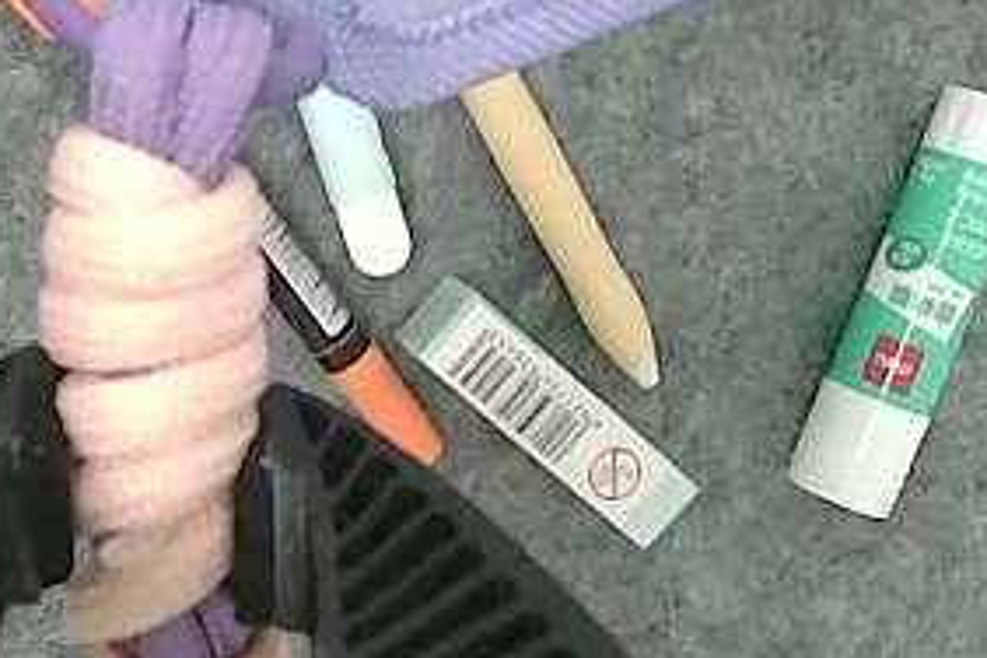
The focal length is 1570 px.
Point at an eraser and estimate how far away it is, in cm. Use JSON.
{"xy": [526, 404], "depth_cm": 27.9}
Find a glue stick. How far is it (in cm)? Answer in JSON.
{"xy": [915, 246], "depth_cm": 29.5}
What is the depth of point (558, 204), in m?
0.284
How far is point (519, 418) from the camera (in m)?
0.279
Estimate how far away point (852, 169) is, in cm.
30.4
